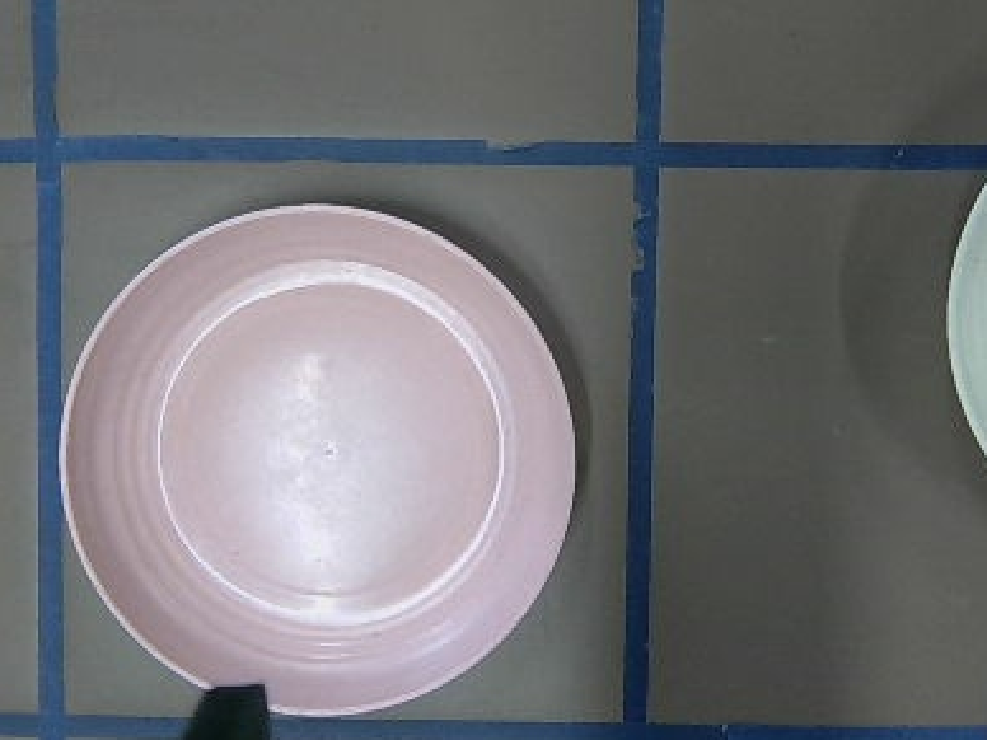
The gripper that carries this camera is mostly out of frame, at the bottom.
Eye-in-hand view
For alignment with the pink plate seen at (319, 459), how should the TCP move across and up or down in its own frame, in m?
0.102 m left, 0.052 m down
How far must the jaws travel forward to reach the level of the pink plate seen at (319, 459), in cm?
roughly 32.1 cm
